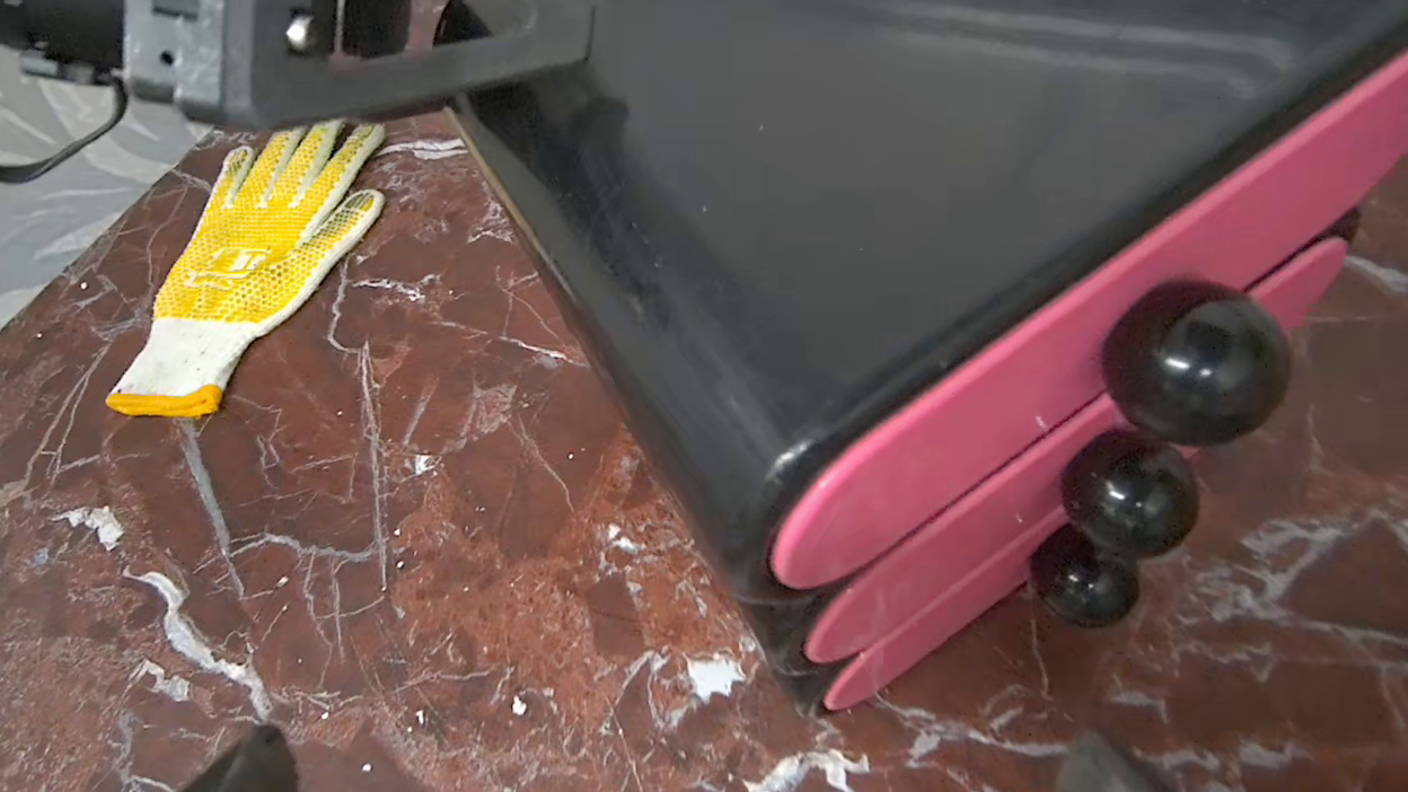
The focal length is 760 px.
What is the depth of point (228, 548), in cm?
37.5
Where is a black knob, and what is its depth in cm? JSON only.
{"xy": [1194, 361], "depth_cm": 14.1}
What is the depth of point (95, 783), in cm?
32.5
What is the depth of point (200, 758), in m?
0.319
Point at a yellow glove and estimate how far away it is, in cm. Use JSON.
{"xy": [269, 244], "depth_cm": 49.2}
